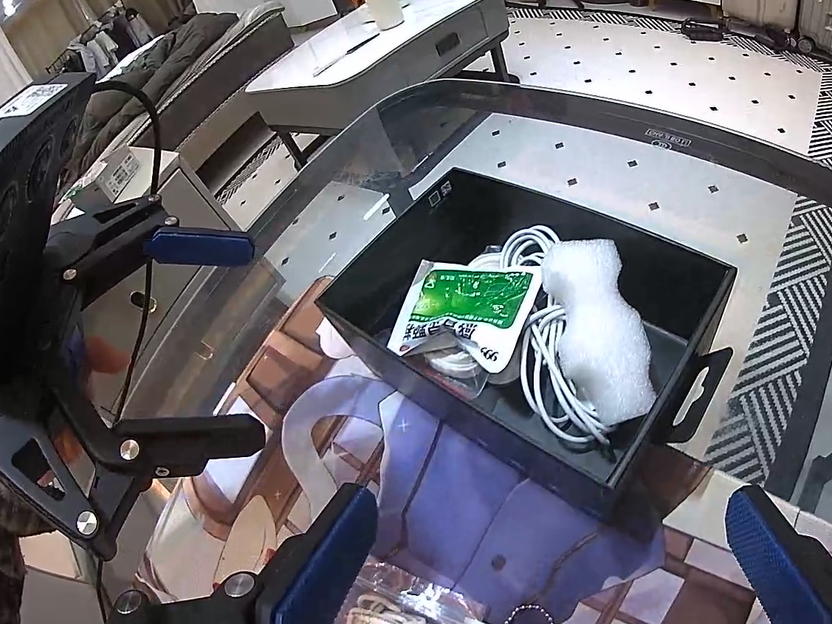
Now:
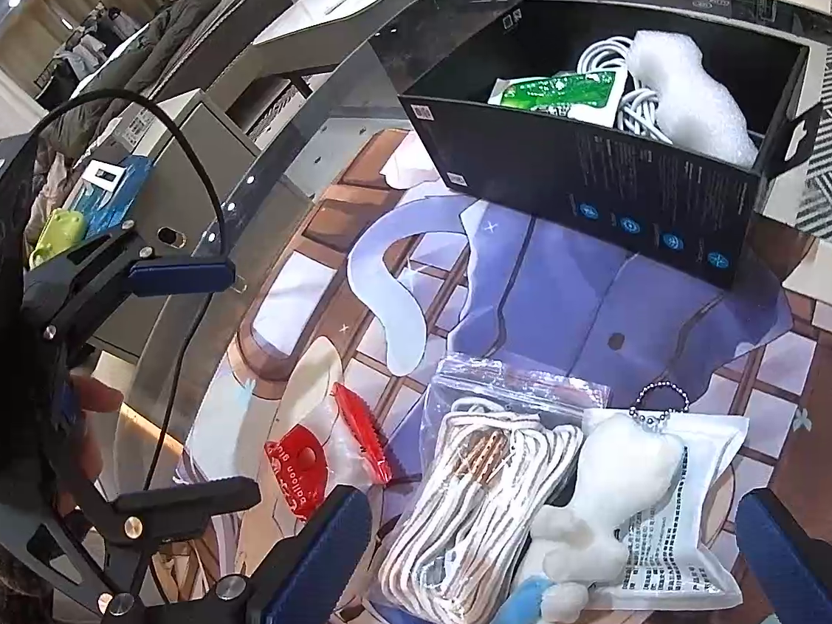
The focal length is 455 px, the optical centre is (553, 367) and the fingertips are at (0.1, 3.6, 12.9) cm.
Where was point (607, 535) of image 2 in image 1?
out of view
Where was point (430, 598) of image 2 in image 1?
out of view
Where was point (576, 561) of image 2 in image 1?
out of view
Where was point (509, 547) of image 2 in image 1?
out of view
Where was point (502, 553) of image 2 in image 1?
out of view
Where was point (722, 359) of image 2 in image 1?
[590, 590]
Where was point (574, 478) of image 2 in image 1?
out of view
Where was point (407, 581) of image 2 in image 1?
out of view
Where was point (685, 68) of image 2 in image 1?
[596, 292]
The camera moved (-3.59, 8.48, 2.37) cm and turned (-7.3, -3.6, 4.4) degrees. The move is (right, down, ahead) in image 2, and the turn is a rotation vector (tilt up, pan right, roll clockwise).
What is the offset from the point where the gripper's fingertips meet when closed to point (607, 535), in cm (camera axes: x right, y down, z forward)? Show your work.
Match in image 1: out of view, so can't triangulate
Depth: about 15.9 cm
Right of the camera: about 2.0 cm
Down from the camera: about 6.2 cm
From the fingertips = (right, down, depth) - fingertips = (2.0, 6.2, 15.9) - (0.1, 3.6, 12.9) = (1.9, 2.6, 3.0) cm
Is that point where the fingertips would close? no
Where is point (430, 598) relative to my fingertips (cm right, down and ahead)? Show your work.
Match in image 1: out of view, so can't triangulate
Depth: about 15.9 cm
Right of the camera: about -4.9 cm
Down from the camera: about 9.2 cm
From the fingertips = (right, down, depth) - fingertips = (-4.9, 9.2, 15.9) - (0.1, 3.6, 12.9) = (-5.0, 5.6, 3.0) cm
Is that point where the fingertips would close? no
